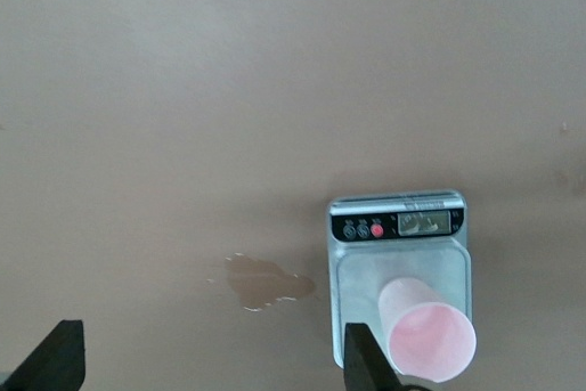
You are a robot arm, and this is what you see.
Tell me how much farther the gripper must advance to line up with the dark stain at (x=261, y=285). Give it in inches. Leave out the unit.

13.4

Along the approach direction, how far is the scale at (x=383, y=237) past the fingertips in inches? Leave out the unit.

12.2

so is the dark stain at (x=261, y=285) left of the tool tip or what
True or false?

False.

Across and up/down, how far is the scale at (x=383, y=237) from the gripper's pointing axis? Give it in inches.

right 6.3; down 1.7

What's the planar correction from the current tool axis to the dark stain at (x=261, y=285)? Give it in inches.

right 1.2; down 4.2

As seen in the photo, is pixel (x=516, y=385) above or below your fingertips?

Below.

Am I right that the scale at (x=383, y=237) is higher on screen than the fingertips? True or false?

True.

